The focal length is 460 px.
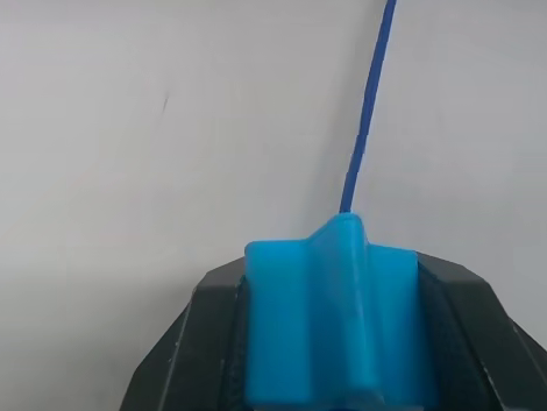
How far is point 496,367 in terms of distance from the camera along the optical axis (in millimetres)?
60

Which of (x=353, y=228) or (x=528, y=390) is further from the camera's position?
(x=353, y=228)

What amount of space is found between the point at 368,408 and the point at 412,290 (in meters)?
0.021

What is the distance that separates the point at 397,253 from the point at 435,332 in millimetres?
17

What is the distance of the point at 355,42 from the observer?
0.494 feet

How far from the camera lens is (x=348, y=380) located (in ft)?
0.219

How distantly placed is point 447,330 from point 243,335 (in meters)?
0.032

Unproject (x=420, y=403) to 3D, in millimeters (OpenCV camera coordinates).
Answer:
(23, 31, 70)

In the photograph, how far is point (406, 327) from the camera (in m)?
0.076

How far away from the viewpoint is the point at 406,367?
0.237 feet

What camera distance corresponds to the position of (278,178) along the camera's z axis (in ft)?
0.433

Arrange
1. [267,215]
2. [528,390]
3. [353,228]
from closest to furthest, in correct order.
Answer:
[528,390]
[353,228]
[267,215]

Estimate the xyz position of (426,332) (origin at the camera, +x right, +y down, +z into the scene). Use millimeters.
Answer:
(26, 21, 76)

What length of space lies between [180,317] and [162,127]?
0.082 m

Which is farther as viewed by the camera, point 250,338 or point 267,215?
point 267,215

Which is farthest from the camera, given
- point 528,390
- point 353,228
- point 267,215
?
point 267,215

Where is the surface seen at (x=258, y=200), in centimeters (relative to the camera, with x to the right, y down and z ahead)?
(-0.4, -0.1, 13.0)

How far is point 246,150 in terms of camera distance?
0.447 ft

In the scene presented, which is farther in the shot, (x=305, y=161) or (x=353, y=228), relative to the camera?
(x=305, y=161)

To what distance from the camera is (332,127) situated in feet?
0.451

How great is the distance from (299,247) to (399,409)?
0.032 meters

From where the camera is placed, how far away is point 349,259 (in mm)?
76
